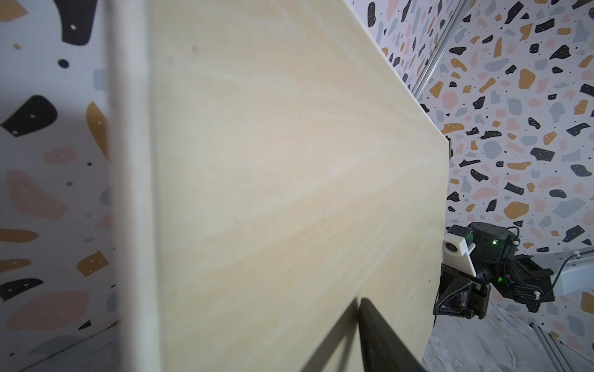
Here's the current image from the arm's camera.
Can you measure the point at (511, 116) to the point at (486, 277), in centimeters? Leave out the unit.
60.1

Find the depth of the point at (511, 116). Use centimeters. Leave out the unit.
68.4

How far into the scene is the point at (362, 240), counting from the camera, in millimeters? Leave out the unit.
83

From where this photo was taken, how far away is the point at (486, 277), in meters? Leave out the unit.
0.387

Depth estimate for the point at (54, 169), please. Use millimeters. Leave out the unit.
171

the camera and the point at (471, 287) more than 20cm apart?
yes

